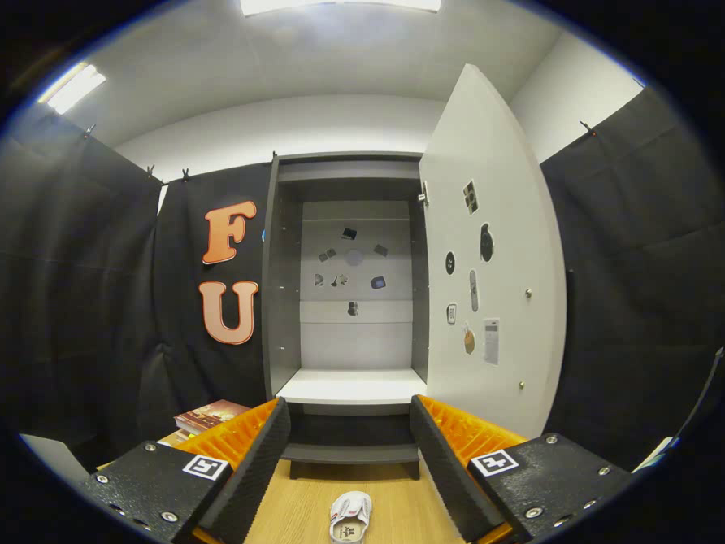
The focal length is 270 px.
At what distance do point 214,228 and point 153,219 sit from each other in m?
0.40

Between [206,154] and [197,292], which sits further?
[206,154]

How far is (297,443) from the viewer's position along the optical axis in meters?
0.53

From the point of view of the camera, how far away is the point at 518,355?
22.2cm

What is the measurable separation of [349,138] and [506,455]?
1.55 meters

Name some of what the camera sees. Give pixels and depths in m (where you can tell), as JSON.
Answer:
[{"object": "pale shelf", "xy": [352, 385], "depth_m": 0.597}, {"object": "light wooden floor", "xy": [303, 515]}, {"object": "tall grey shoe cabinet", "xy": [344, 296], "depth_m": 0.833}]

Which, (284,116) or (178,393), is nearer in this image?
(178,393)

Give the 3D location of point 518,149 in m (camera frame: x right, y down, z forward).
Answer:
(0.160, -0.148, 0.212)

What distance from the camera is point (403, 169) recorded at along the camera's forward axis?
60.6 centimetres

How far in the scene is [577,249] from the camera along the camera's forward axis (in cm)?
79.5

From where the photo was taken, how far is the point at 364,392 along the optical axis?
1.792 ft

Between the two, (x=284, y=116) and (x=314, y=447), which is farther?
(x=284, y=116)

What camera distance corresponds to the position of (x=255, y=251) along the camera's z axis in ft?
3.45

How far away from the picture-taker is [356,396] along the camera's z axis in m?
0.52

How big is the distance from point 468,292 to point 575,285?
31.86 inches

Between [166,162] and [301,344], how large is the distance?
1.61 metres

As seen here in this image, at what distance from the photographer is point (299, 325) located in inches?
31.80

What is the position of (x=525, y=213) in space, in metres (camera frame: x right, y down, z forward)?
(0.161, -0.069, 0.223)
